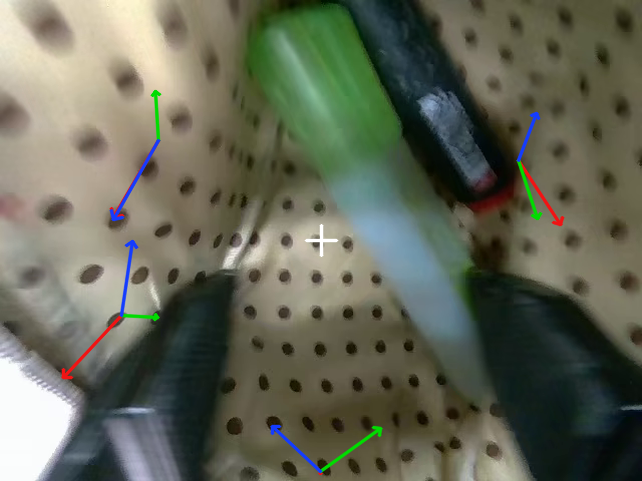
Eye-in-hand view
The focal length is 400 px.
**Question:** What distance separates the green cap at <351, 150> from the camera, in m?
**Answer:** about 0.097 m

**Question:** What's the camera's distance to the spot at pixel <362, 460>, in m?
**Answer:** about 0.112 m

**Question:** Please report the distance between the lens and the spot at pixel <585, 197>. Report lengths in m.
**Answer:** about 0.102 m

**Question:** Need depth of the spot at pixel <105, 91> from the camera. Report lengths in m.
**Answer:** about 0.067 m

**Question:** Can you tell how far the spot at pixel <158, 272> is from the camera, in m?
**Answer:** about 0.085 m

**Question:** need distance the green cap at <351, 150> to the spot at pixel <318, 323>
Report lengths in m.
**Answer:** about 0.050 m

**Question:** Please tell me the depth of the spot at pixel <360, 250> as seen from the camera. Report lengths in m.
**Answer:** about 0.115 m

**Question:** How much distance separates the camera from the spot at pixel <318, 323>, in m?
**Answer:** about 0.115 m

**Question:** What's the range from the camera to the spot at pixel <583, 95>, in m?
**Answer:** about 0.104 m

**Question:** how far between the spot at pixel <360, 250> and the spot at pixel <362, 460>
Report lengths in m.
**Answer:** about 0.060 m

